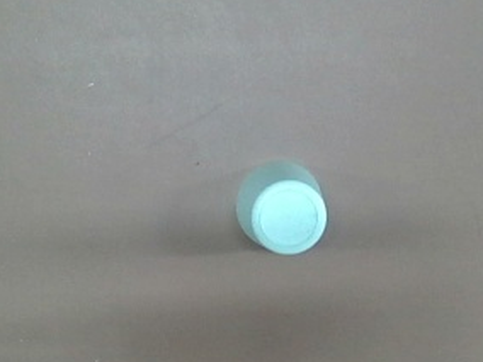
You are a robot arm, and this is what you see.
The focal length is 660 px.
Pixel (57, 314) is 0 inches above the work surface.
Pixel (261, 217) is 4 inches above the work surface.
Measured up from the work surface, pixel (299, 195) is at 4 inches.
